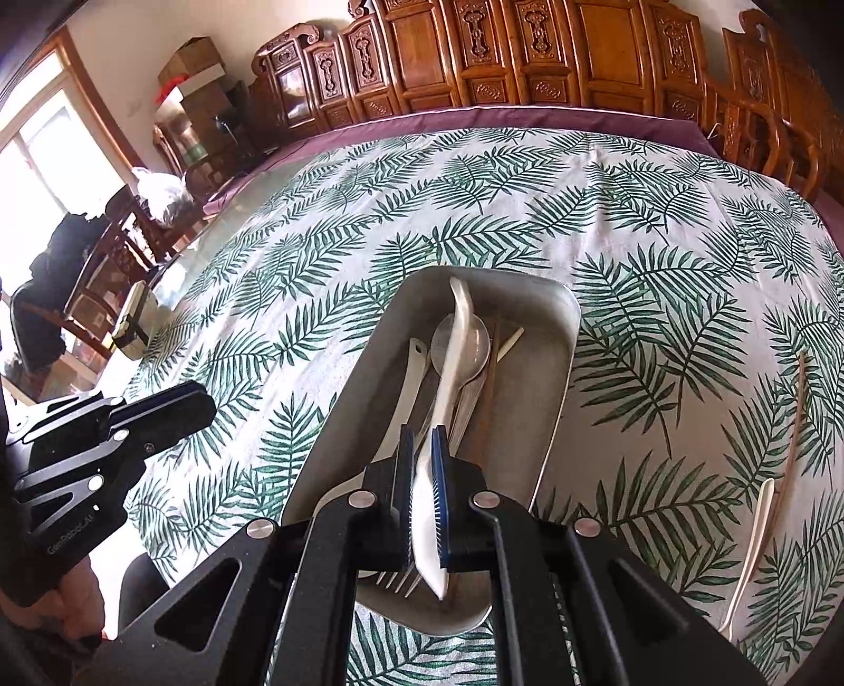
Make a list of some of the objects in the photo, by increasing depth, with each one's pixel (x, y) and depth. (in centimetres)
1. wooden chopstick: [473, 453], 20.0 cm
2. gray metal tray: [531, 382], 21.4 cm
3. metal spoon: [478, 343], 21.5 cm
4. wooden chair: [207, 176], 121.9 cm

